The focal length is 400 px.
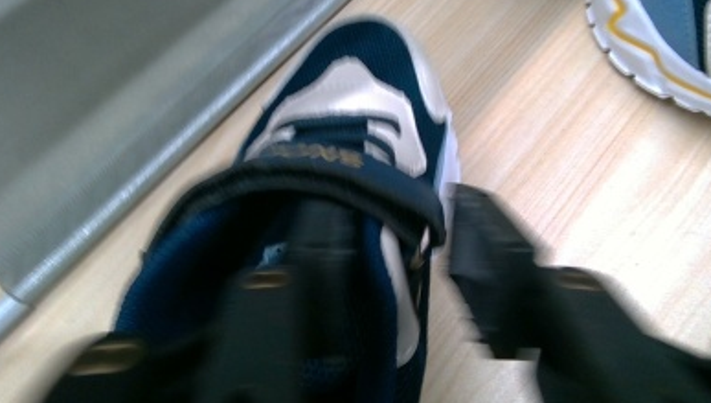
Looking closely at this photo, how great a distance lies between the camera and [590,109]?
0.19 meters

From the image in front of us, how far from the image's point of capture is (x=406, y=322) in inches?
2.83

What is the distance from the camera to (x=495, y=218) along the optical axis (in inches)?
3.43

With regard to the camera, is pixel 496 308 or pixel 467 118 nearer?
pixel 496 308

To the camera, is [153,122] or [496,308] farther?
[153,122]

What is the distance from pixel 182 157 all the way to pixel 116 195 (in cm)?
3.6

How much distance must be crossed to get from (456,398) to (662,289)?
0.09m

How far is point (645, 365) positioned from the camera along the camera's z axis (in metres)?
0.05

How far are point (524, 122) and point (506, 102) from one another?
14 mm

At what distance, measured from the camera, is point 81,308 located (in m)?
0.19

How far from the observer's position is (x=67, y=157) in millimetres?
218

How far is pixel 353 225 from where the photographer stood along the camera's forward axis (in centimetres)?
7.4

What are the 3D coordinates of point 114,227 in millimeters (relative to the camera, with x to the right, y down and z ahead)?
(-121, 13, 202)

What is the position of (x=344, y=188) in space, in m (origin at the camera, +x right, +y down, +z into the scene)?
(-0.002, -0.002, 0.072)

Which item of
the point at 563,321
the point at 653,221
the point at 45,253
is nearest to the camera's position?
the point at 563,321

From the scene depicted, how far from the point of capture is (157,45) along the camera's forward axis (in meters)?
0.24

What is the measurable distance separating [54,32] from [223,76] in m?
0.13

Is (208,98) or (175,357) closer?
(175,357)

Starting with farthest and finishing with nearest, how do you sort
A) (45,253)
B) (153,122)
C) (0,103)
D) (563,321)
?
1. (0,103)
2. (153,122)
3. (45,253)
4. (563,321)

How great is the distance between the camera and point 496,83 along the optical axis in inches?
7.98

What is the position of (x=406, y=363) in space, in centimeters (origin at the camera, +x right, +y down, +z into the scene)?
(1.0, 3.0, 7.5)

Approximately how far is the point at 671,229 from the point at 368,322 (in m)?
0.16

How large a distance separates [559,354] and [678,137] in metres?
0.17
